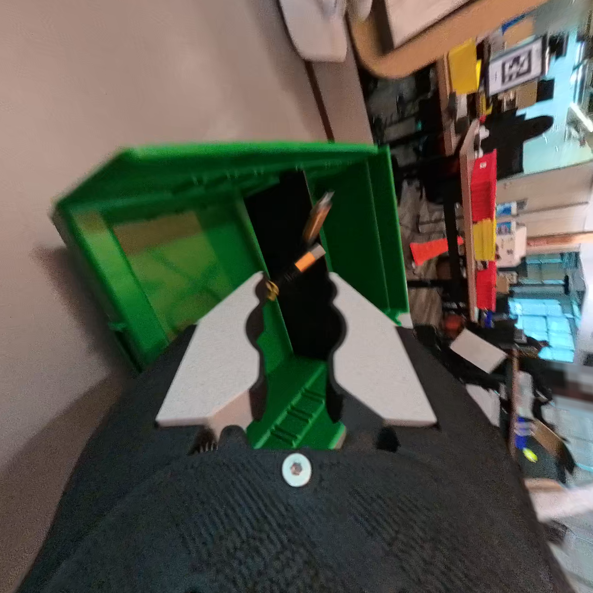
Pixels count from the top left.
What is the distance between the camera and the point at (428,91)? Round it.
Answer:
123 cm
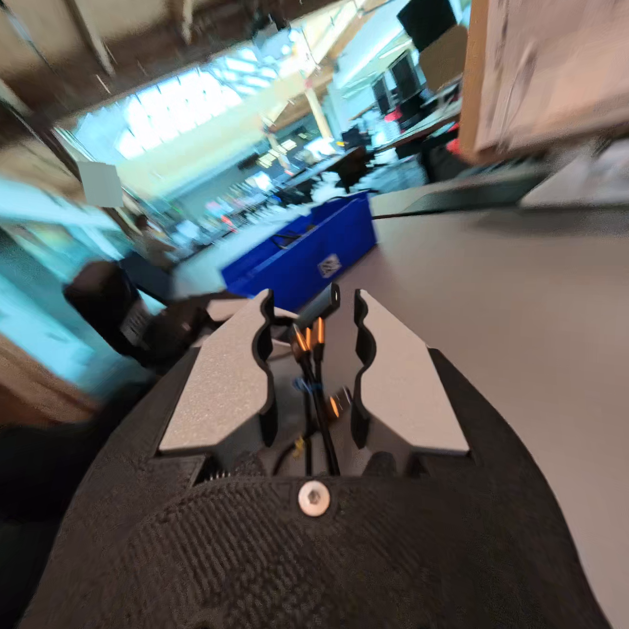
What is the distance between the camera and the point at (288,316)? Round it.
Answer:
24 cm
